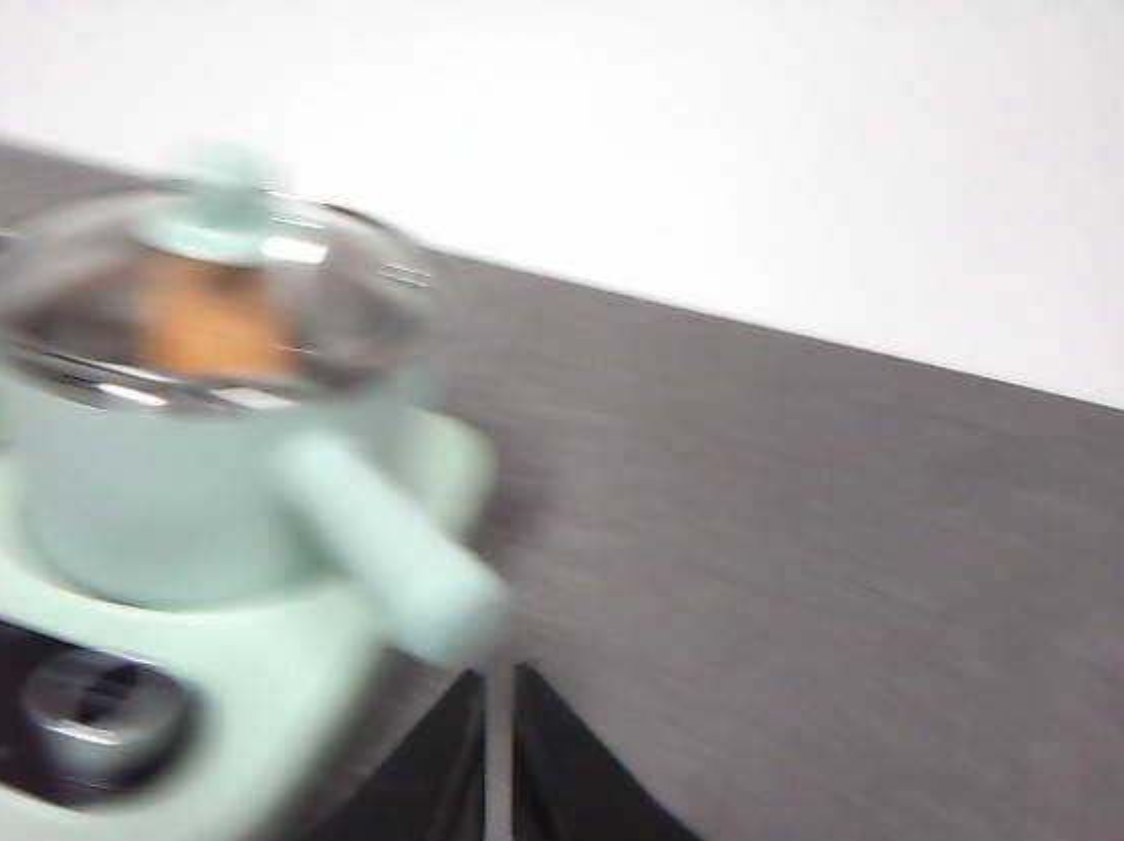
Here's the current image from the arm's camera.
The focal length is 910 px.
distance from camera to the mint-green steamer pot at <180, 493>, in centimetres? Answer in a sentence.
The range from the camera to the mint-green steamer pot at <180, 493> is 28.0 centimetres.
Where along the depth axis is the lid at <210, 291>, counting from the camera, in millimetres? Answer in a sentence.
The camera sees the lid at <210, 291> at a depth of 319 millimetres.
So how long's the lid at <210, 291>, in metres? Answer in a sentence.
End to end, the lid at <210, 291> spans about 0.147 metres.
